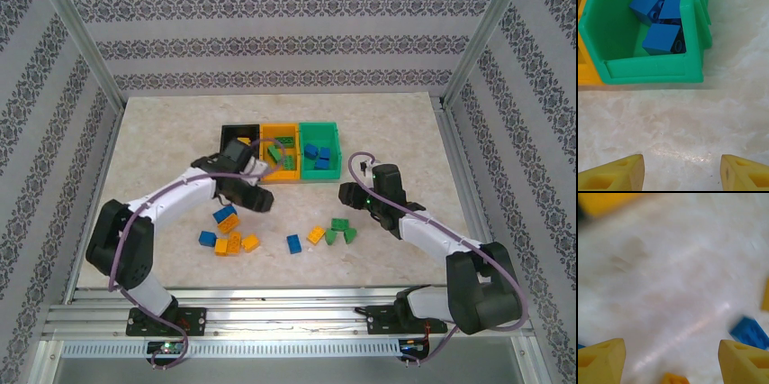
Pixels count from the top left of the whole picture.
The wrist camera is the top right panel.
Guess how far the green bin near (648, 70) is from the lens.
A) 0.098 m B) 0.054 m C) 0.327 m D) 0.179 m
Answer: D) 0.179 m
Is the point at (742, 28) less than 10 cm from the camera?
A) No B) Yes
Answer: A) No
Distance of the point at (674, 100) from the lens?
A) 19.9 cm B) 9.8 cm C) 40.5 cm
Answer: A) 19.9 cm
